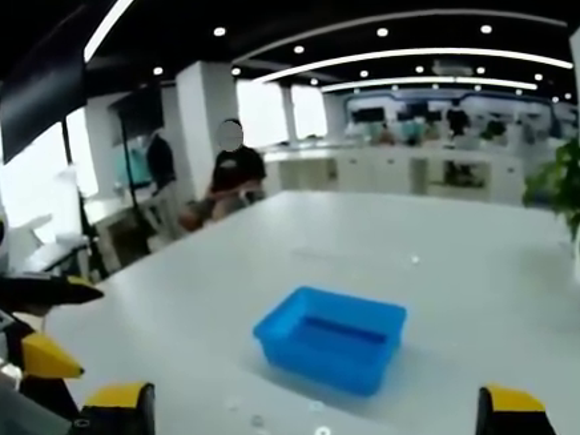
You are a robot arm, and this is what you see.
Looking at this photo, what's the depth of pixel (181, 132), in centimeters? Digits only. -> 428.2
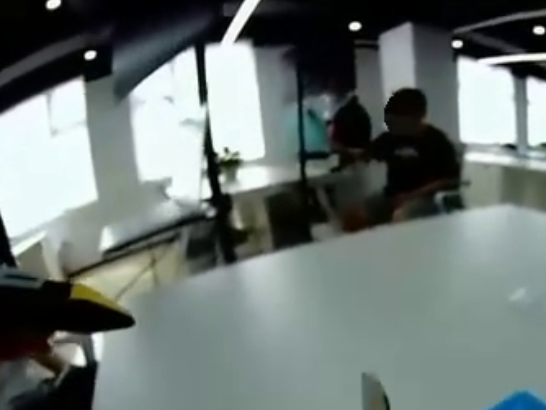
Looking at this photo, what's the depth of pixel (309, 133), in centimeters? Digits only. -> 196.1
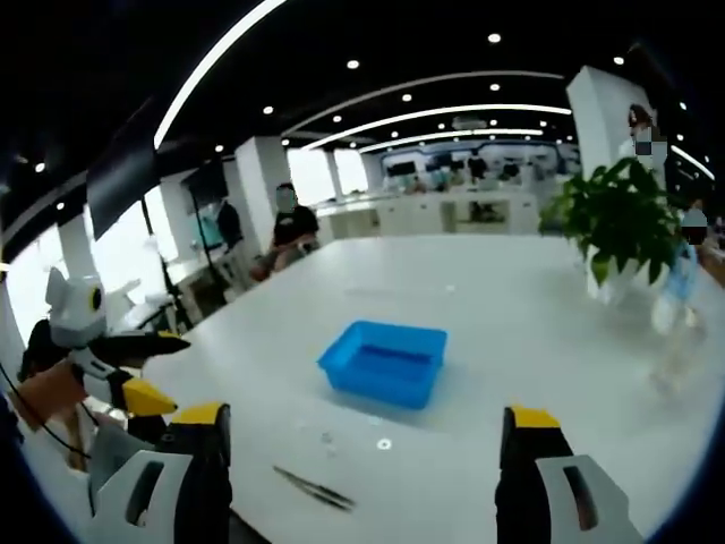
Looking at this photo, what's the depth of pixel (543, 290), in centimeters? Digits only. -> 47.1
